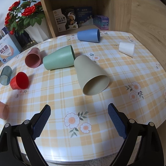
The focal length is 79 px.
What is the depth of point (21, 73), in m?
0.24
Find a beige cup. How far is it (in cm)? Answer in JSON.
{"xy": [91, 75], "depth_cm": 15.9}
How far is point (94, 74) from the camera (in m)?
0.16
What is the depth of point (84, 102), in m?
0.20
